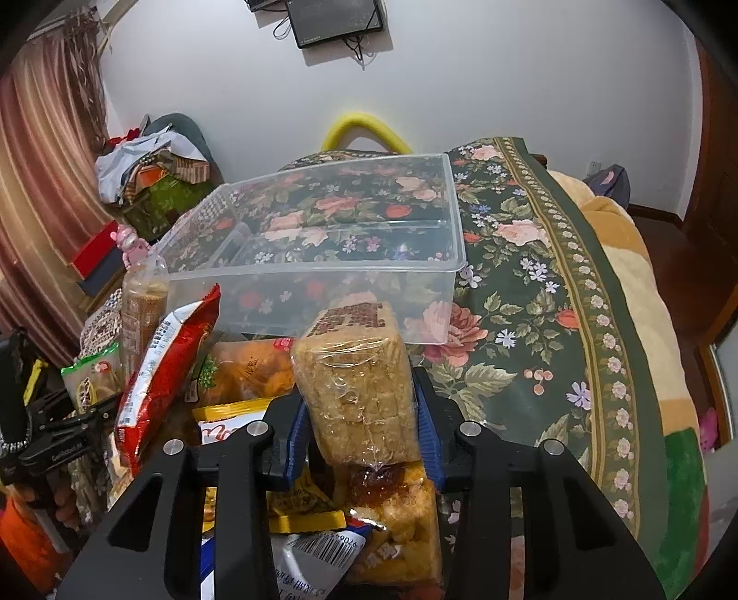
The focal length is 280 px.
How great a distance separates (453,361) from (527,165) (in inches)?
15.50

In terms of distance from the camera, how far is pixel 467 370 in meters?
0.16

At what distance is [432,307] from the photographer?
15.4 centimetres

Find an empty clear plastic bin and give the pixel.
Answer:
(322, 240)

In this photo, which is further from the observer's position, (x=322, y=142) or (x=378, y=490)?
(x=322, y=142)

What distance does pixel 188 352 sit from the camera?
12.6 centimetres

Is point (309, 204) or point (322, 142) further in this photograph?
point (322, 142)

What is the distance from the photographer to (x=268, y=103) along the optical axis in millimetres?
1149

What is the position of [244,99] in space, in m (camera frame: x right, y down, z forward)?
(-0.621, -1.100, 1.135)

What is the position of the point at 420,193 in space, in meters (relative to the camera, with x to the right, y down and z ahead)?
(0.058, -0.110, 0.258)

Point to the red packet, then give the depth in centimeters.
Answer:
(161,364), 11.4 centimeters

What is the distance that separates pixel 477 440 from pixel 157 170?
5.682 feet

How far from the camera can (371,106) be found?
1118mm

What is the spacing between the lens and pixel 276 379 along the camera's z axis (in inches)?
5.74

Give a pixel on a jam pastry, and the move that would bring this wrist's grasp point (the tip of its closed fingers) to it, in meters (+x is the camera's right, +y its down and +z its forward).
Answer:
(392, 513), offset (0.012, 0.048, -0.035)

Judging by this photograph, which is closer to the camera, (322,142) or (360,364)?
(360,364)

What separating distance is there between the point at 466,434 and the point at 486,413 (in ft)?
0.26

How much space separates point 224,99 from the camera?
3.714 feet

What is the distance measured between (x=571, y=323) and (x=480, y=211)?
0.18 metres

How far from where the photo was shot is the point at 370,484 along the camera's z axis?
103mm
